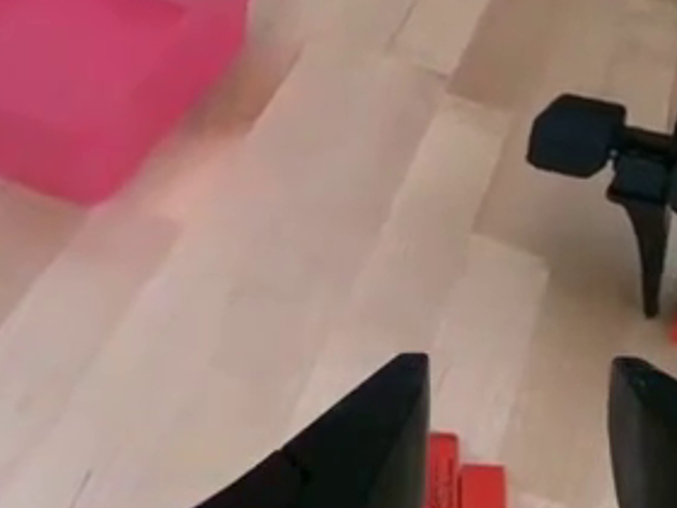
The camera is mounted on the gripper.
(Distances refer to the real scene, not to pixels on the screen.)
- Measure the spot at [102, 131] to the spot at [673, 197], straight line. A rough figure will do. Reply in plain English.
- 27 centimeters or so.
- is the spot at [102, 131] closer than 80 centimeters to the camera
Write 1 for yes and 0 for no.
- 1
- Which one is closer to the lens, the spot at [557, 83] or the spot at [518, 315], in this image? Reply in plain English.
- I'd say the spot at [518, 315].
